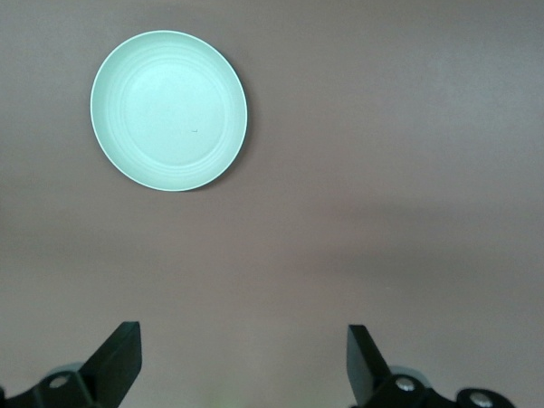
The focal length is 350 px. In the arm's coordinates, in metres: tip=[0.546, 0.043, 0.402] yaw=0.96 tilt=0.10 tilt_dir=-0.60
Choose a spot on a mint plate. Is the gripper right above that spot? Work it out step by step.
Mint plate: pixel (169, 109)
Where the gripper would land: (260, 187)
Error right in the picture ~ -0.134 m
Error up in the picture ~ 0.122 m
Picture right, in the arm's axes = (cos(yaw), sin(yaw)) = (cos(0.96), sin(0.96)) = (0.574, 0.819)
Picture up, in the arm's axes = (-sin(yaw), cos(yaw)) = (-0.819, 0.574)
Move = error right * picture right + error up * picture up = -0.134 * (0.574, 0.819) + 0.122 * (-0.819, 0.574) = (-0.177, -0.040) m
Target = tip + move = (0.546, 0.043) + (-0.177, -0.040) = (0.369, 0.003) m
Distance to move = sqrt((-0.177)**2 + (-0.040)**2) = 0.181 m
Lined up (within 0.02 m)? 0.181 >= 0.02, so no
